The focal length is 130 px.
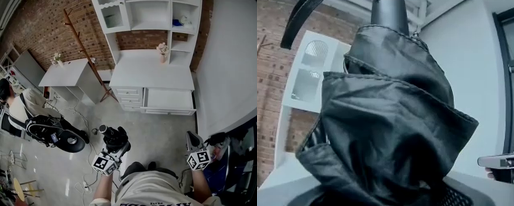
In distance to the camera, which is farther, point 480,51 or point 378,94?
point 480,51

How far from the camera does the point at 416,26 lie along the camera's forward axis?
153.8 cm

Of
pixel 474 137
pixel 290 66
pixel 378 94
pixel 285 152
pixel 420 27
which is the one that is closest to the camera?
pixel 378 94

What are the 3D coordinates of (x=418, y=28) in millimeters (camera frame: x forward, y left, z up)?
(1560, -448, 1016)

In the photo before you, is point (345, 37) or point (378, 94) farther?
point (345, 37)

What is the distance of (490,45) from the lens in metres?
0.826

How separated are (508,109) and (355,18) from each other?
1963 millimetres

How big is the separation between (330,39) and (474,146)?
1.481m

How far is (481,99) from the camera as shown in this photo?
84.5 cm

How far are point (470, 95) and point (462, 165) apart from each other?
0.579 meters

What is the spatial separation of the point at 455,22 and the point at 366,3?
3.444 ft

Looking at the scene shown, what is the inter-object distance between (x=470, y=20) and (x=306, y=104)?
172.5 cm

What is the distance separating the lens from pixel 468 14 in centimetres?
105.9

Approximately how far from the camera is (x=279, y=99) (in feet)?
3.452

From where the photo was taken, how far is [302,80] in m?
0.897

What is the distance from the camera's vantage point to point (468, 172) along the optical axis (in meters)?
0.789

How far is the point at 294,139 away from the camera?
1.087 m

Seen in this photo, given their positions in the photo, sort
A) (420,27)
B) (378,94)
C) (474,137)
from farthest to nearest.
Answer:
(420,27) → (474,137) → (378,94)

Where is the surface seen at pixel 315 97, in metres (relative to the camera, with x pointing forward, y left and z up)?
(0.934, 0.548, 0.046)

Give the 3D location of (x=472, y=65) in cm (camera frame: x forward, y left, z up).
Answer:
(96.8, -77.0, 33.9)

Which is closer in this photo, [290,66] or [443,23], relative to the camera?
[290,66]

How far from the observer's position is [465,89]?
39.02 inches

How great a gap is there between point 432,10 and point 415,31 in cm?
37.6
